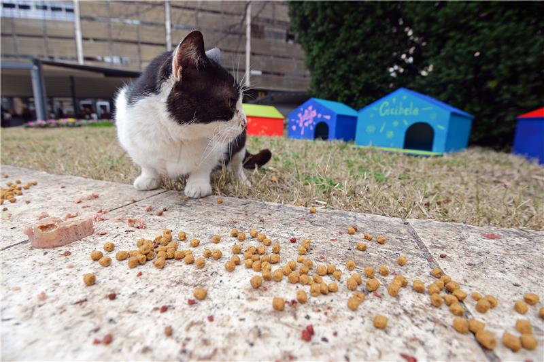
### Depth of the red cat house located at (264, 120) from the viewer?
About 3019 mm

